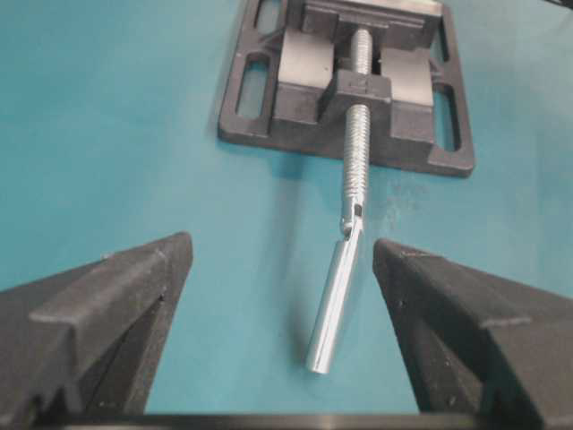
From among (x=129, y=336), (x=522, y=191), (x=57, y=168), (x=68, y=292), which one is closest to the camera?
(x=68, y=292)

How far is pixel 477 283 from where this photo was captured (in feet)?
0.382

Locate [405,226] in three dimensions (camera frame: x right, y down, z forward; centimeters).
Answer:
(7.6, 0.9, 33.7)

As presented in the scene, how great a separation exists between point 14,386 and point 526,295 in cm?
9.1

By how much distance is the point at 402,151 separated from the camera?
35.0 cm

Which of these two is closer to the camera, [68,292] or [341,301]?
[68,292]

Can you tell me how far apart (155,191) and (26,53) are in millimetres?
149

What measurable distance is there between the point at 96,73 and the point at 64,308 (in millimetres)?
318

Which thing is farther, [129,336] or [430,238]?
[430,238]

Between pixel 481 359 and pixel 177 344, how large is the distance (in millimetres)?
202

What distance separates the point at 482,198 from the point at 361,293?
110mm

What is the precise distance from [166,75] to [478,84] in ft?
0.745

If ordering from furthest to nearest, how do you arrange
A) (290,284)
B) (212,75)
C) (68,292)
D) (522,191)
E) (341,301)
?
(212,75)
(522,191)
(290,284)
(341,301)
(68,292)

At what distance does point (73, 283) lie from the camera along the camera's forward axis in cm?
11.1

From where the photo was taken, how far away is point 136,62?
393 millimetres

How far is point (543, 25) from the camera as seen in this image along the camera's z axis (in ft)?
1.565

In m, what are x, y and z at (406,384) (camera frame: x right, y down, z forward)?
(0.064, 0.085, 0.280)

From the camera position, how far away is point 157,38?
41.1 cm

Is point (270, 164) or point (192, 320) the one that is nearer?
point (192, 320)

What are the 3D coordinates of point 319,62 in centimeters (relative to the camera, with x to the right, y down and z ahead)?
(2.8, -9.8, 37.3)

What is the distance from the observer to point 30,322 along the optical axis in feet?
0.298

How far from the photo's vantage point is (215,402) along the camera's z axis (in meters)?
0.264

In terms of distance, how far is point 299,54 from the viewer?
375 mm
